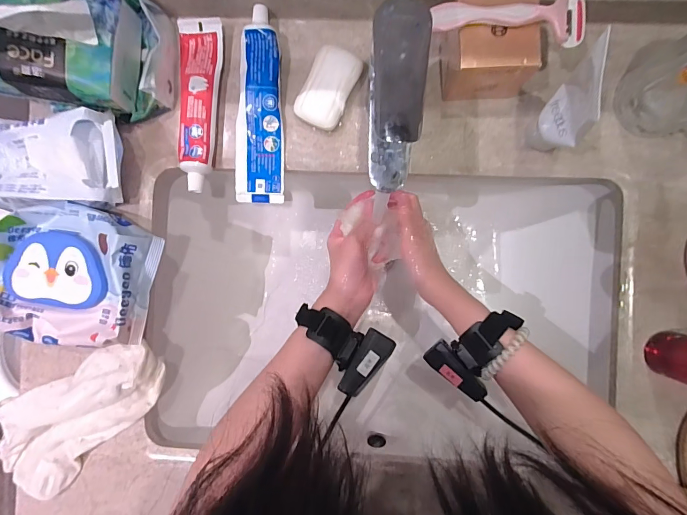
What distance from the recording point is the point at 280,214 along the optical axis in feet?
1.85

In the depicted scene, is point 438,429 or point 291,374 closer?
point 291,374

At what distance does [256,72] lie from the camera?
38.1 cm

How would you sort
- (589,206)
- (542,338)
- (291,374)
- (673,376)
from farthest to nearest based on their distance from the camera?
(542,338), (589,206), (673,376), (291,374)

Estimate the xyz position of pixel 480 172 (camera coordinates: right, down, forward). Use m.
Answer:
(0.146, -0.090, 0.394)

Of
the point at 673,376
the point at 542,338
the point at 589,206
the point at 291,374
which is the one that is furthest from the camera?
the point at 542,338

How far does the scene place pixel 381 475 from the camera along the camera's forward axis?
39.8 cm

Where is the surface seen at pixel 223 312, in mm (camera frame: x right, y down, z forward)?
(-172, 79, 532)

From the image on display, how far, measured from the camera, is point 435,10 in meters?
0.32

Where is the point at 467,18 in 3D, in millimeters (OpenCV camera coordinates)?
(107, -206, 319)

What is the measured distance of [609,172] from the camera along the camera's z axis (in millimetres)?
390

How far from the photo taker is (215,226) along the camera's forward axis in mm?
518

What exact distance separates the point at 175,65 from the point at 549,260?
1.675 feet

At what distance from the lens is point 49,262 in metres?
0.36

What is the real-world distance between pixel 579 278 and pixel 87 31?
59.7 centimetres

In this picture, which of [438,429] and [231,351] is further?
[231,351]

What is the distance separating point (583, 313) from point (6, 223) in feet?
2.10

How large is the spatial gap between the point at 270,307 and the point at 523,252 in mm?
378

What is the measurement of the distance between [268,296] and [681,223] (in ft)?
1.67

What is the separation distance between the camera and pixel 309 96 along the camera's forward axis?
0.38m

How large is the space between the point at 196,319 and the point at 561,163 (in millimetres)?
480

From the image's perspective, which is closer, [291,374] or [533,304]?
[291,374]

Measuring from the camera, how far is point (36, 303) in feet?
1.23
